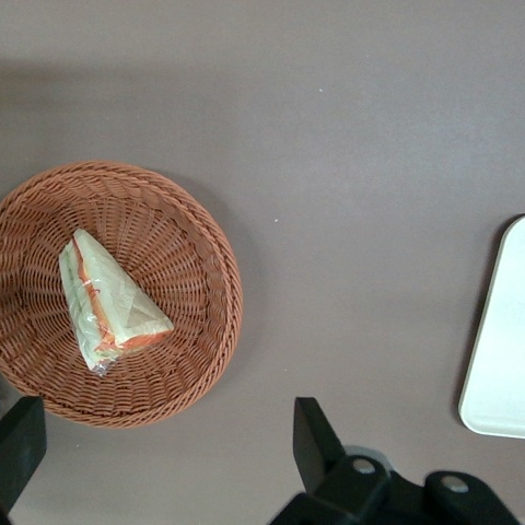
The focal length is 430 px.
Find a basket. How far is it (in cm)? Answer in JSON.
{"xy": [191, 361], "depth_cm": 48.4}
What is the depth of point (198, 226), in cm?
41.7
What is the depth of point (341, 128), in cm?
44.4
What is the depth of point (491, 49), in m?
0.420
